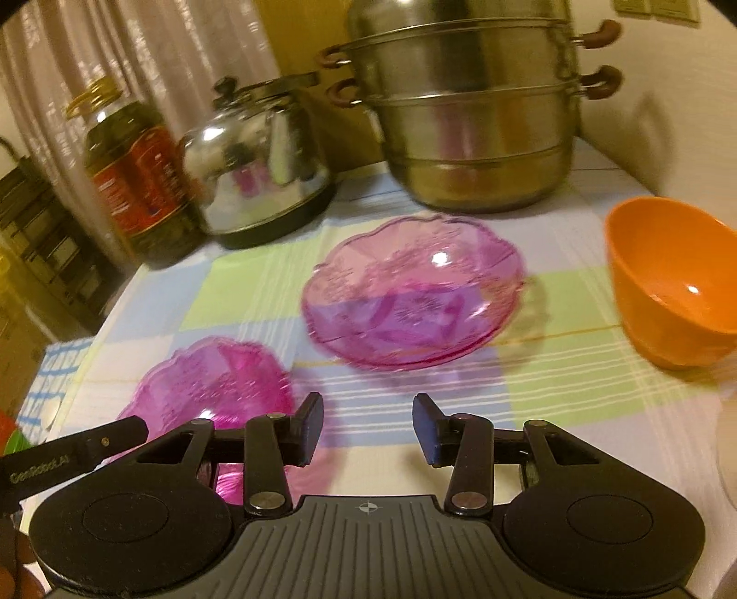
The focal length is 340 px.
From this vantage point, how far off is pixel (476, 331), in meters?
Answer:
about 0.25 meters
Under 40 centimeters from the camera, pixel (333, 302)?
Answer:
yes
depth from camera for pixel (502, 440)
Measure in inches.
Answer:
about 3 inches
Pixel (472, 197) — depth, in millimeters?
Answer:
about 351 millimeters
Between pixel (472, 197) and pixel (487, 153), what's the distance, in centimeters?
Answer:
about 6 centimeters
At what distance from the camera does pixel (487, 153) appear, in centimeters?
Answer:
about 31 centimeters
